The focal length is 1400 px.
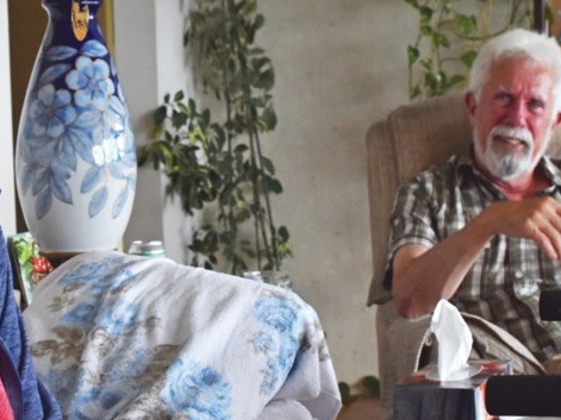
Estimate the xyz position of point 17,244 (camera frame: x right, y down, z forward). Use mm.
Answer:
(-493, 65, 2597)

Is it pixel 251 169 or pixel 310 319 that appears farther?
pixel 251 169

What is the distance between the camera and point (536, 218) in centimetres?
252

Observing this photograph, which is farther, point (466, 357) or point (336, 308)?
point (336, 308)

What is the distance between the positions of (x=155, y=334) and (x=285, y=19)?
8.31 feet

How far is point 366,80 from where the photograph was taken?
14.5 ft

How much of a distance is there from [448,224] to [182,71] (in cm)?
155

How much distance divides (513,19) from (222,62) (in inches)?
34.9

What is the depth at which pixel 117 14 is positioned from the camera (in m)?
3.92

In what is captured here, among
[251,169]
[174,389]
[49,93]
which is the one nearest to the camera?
[174,389]

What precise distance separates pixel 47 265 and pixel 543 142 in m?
1.12

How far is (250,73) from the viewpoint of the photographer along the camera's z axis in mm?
4295

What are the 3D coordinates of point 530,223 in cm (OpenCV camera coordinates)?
(44, 2, 251)

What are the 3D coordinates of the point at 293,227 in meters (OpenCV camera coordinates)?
(0.04, 0.06, 4.48)

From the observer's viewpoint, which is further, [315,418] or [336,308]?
[336,308]

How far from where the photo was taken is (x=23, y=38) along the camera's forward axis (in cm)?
405

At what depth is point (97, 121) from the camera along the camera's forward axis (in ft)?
7.96

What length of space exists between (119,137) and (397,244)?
0.72 meters

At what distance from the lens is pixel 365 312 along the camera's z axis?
4.52 meters

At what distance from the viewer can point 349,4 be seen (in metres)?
4.38

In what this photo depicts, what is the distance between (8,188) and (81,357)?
40.9 inches

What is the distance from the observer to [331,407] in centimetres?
210

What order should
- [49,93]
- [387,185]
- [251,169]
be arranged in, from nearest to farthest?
[49,93], [387,185], [251,169]
